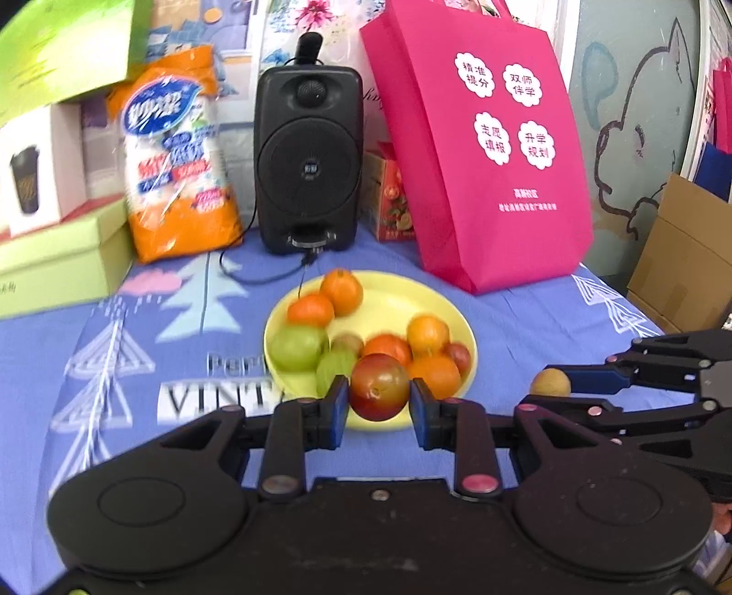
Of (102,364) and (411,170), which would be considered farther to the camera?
(411,170)

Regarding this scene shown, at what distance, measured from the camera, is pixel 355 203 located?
406mm

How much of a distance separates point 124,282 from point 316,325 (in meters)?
0.259

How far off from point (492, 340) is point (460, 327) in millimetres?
41

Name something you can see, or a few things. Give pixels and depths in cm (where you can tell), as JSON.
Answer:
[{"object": "black speaker", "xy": [309, 160], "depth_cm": 35.4}, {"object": "blue cloth", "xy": [137, 357], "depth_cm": 24.8}, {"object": "red-green apple", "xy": [380, 387], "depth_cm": 14.2}, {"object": "green box", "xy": [60, 261]}, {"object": "yellow plate", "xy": [398, 289], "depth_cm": 36.0}, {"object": "cardboard box", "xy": [682, 261]}]

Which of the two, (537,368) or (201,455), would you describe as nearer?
(201,455)

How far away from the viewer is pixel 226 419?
8.5 centimetres

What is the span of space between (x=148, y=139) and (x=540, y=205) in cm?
51.4

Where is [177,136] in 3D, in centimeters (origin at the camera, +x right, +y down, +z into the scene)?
(-24.1, -19.8, 32.1)

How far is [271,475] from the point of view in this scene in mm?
62

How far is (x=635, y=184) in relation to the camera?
2.577ft

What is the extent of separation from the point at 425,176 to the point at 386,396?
0.280 m

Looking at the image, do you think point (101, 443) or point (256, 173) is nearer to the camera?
point (101, 443)

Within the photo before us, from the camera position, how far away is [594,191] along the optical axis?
0.728 m

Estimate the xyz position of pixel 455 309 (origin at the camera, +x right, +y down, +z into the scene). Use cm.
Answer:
(7.5, 0.7, 32.9)

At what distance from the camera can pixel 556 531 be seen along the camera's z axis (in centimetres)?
4.2

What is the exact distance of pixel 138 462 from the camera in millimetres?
55

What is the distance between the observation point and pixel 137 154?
0.302 meters
